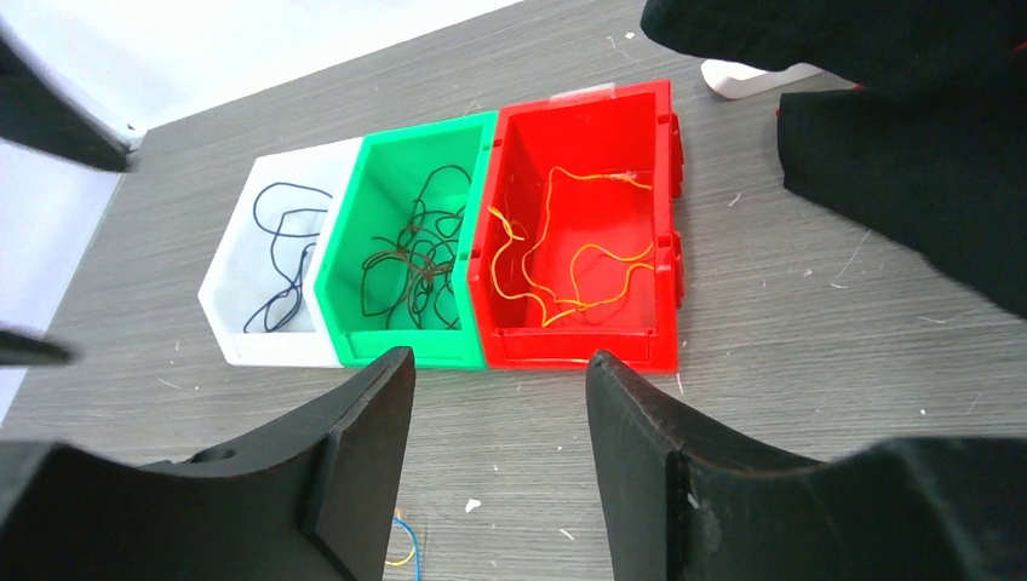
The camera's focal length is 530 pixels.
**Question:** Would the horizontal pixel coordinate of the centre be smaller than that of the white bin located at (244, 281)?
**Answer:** no

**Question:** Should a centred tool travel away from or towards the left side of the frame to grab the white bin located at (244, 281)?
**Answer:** towards

